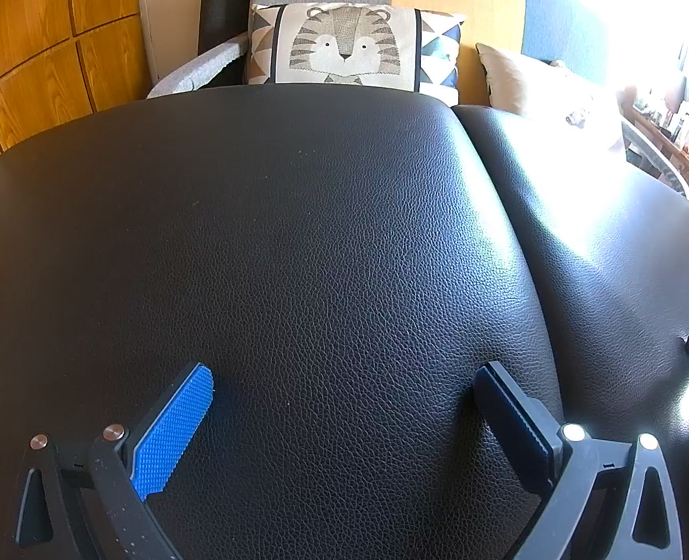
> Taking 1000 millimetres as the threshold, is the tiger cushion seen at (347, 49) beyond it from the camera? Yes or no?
No
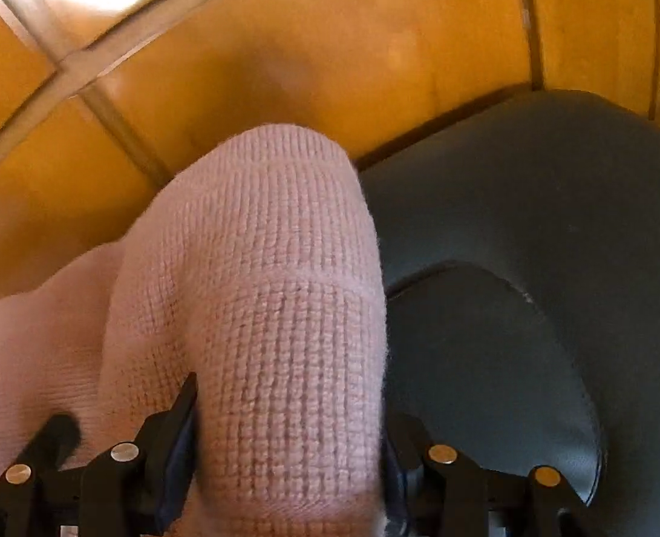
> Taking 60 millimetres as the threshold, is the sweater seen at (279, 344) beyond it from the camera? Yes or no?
Yes
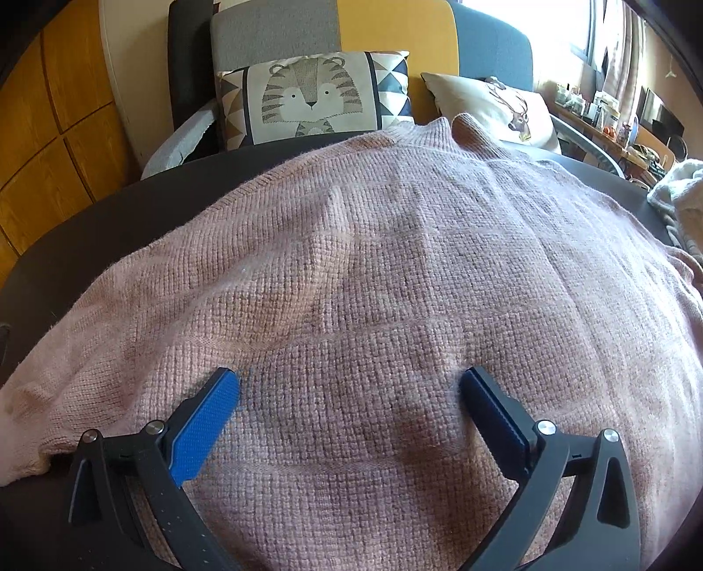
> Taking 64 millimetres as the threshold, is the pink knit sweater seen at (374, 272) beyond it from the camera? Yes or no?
Yes
